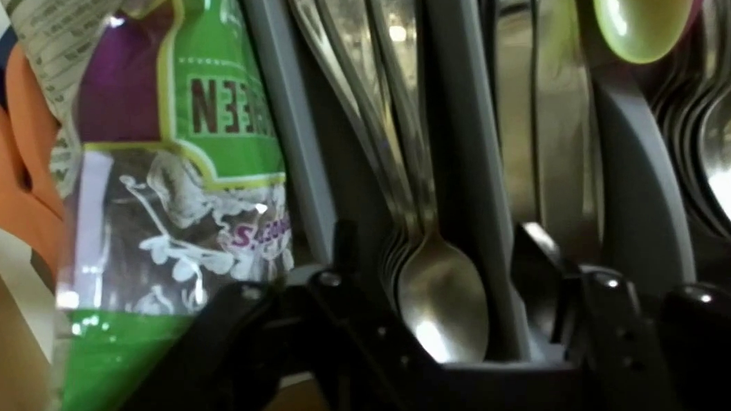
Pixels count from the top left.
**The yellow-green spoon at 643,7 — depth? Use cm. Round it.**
About 18 cm.

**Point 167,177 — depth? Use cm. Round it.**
About 12 cm.

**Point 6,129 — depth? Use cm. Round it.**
About 19 cm.

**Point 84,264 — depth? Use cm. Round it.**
About 11 cm.

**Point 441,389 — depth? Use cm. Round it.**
About 8 cm.

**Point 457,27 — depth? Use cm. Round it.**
About 17 cm.

